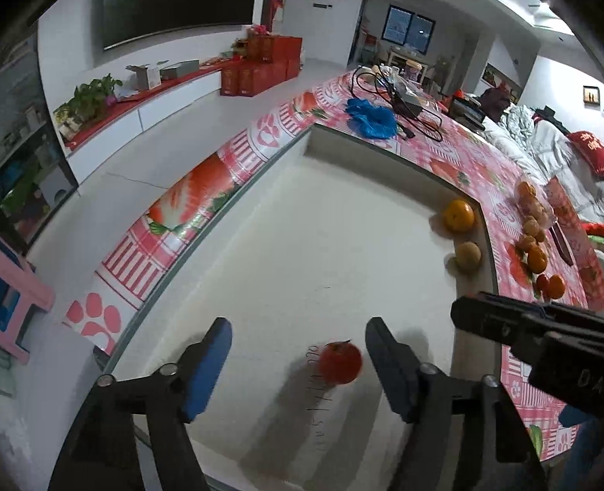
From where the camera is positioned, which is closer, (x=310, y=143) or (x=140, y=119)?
(x=310, y=143)

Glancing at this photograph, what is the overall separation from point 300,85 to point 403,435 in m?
2.780

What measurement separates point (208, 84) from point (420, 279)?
82.76 inches

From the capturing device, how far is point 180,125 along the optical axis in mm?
1307

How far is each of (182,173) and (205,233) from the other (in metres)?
1.093

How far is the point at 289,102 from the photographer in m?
0.268

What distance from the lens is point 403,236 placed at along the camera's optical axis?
0.197 metres

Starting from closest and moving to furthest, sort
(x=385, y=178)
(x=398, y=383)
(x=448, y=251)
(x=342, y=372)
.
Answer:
(x=398, y=383) < (x=342, y=372) < (x=448, y=251) < (x=385, y=178)

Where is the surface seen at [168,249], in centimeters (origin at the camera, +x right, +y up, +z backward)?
(-9.0, -0.2, -14.4)

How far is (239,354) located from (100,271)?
3.80 inches

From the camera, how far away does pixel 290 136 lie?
0.271 meters

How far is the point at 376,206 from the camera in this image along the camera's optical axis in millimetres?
214

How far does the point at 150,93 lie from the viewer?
105.6 centimetres

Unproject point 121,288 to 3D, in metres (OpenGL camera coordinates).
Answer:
(-0.110, -0.024, -0.113)

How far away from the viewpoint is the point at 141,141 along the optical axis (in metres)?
1.155

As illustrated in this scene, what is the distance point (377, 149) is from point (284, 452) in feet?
0.882

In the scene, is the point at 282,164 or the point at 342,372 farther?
the point at 282,164

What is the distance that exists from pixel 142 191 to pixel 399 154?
1086mm

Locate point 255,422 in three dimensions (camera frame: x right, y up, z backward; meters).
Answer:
(-0.024, -0.091, -0.096)

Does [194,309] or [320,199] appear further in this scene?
[320,199]

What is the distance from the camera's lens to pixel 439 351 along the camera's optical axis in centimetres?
13.6

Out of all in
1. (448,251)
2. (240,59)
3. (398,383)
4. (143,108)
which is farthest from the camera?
(240,59)

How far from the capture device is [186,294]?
0.435 feet
